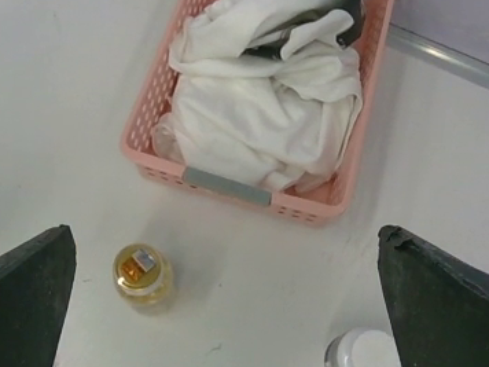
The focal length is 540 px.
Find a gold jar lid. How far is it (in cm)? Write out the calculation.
Pixel: (139, 263)
Edges: (138, 243), (138, 294)
Span in the image = 294 - 243 = 51 px
Actual span ≈ 4.0 cm
Distance from the camera = focal length * actual span / span in the image = 540 * 4.0 / 51 = 42.4 cm
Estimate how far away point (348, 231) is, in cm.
53.6
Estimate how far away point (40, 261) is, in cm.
12.3
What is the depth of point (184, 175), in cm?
46.4
